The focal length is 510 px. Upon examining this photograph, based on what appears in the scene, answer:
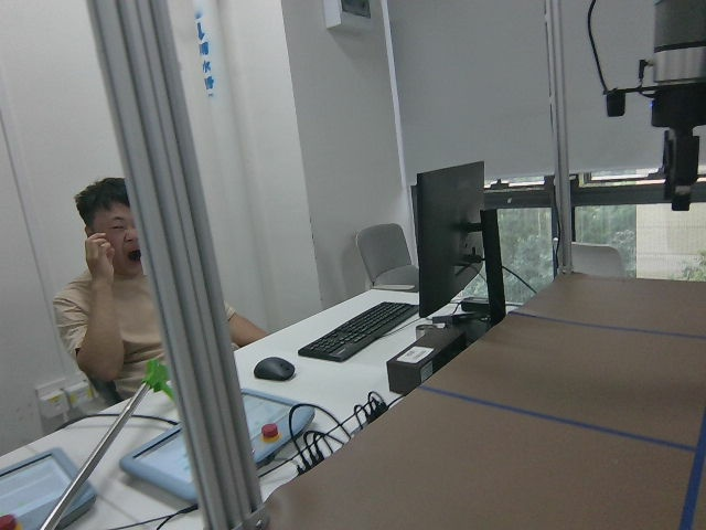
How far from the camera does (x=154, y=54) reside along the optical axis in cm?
44.3

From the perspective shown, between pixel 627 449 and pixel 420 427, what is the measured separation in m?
0.275

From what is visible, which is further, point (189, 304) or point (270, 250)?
point (270, 250)

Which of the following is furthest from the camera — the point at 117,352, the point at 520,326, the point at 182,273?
the point at 117,352

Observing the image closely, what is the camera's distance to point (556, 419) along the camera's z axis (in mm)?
758

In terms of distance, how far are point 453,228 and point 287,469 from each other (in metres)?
0.696

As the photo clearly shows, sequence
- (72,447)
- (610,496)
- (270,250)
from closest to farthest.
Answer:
(610,496), (72,447), (270,250)

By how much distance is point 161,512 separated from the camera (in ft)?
2.568

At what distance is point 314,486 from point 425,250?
2.016 ft

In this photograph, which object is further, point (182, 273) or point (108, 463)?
point (108, 463)

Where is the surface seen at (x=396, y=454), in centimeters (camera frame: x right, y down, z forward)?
(6.0, 25.8, 70.5)

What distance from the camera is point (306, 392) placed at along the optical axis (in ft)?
3.747

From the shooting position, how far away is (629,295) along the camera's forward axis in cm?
131.6

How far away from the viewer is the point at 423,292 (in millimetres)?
1131

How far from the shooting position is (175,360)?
0.492 m

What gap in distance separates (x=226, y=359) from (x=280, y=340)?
0.970 metres

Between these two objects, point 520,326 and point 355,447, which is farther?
point 520,326

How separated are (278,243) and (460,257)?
1.272 m

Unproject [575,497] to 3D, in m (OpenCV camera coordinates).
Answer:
(0.254, 0.263, 0.584)

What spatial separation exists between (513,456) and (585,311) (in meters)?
0.657

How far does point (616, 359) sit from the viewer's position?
941 millimetres

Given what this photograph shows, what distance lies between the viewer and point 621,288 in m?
1.378

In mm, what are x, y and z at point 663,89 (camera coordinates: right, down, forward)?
(379, -216, 623)
